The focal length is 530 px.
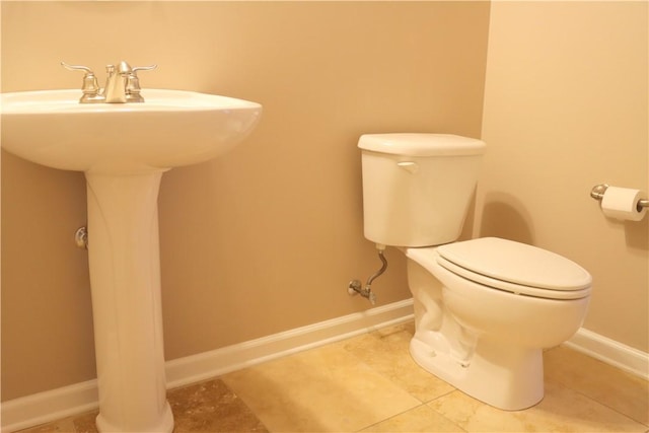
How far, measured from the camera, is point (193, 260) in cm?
155

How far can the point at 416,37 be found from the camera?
1.85 meters

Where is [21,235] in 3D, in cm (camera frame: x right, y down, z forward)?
(-74, 5, 131)

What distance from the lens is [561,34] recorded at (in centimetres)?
181

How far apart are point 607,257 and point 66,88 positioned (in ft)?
5.51

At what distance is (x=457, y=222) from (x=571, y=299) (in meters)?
0.50

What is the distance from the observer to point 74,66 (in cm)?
127

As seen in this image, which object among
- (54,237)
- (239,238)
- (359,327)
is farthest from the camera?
(359,327)

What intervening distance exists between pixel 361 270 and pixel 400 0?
931 mm

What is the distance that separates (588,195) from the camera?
1.77m

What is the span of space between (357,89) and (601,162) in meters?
0.83

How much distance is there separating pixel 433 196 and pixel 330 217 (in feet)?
1.16

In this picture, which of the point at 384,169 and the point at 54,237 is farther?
the point at 384,169

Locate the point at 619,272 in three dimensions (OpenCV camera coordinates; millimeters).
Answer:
(952, 180, 1724)

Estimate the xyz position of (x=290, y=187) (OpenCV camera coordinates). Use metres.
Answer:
(-0.11, -0.09, 1.68)

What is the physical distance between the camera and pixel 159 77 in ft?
4.58

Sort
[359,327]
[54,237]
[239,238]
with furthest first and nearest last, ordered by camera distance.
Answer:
[359,327], [239,238], [54,237]

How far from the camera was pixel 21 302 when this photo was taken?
134cm

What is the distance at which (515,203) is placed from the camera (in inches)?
79.7

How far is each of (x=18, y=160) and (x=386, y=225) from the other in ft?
3.40

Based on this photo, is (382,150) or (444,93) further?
(444,93)

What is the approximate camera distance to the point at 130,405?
1289 millimetres
